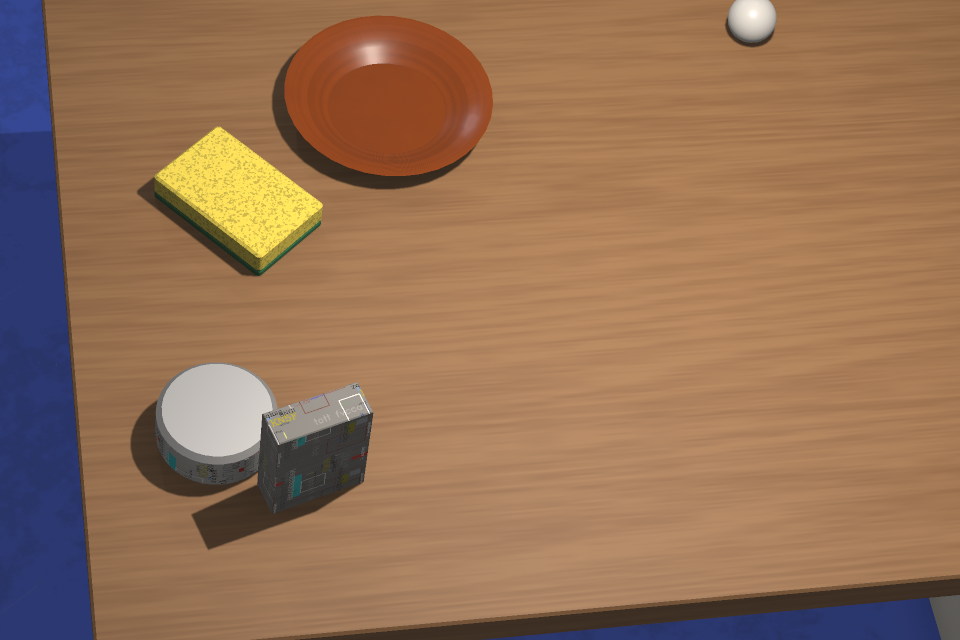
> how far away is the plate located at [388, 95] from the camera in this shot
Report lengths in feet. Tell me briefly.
6.3 ft or so.
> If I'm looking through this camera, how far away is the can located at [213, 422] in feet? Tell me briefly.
5.5 ft from the camera.
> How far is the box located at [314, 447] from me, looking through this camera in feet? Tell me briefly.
Looks like 5.4 ft.
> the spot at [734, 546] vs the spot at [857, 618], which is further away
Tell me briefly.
The spot at [857, 618] is further.
